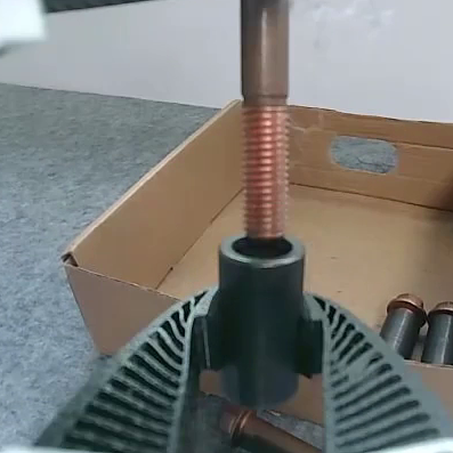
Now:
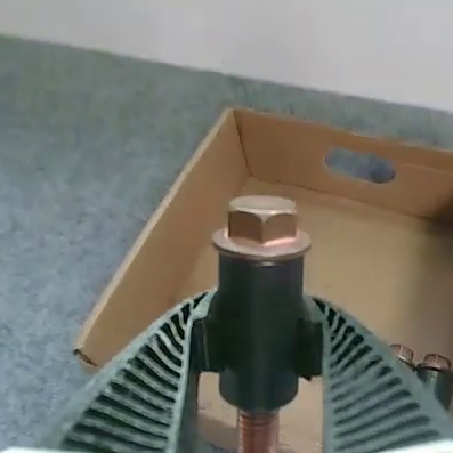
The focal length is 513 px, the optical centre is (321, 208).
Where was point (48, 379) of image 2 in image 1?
[31, 336]
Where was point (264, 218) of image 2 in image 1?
moved
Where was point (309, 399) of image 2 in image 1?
hidden
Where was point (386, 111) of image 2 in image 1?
hidden
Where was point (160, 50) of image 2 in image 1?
[179, 89]
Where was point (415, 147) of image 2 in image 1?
[419, 119]
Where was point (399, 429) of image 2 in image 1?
on the gripper
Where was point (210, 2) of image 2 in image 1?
[228, 37]
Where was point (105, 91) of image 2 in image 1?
[123, 122]
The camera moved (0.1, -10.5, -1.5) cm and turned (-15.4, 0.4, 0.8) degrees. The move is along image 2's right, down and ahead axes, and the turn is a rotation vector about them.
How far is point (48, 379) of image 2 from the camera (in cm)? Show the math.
Same point in image 1: (31, 336)
Lens distortion: small
Without the rotation = (31, 336) rotated by (15.4, -0.4, -0.8) degrees = (36, 200)
Disparity in y = 200 - 379 = -179 px
Pixels from centre = 200 - 208 = -8 px
Depth = (focal length × move down - pixels from centre × move ahead) / disparity = (513 × (-10.5) - (-8) × (-1.5)) / (-179) = (-5386.5 - 12) / (-179) = -5398.5 / (-179) = 30.2 cm
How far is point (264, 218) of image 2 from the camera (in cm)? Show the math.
Same point in image 1: it moved, so can't triangulate
Estimated depth ≈ 10.6 cm
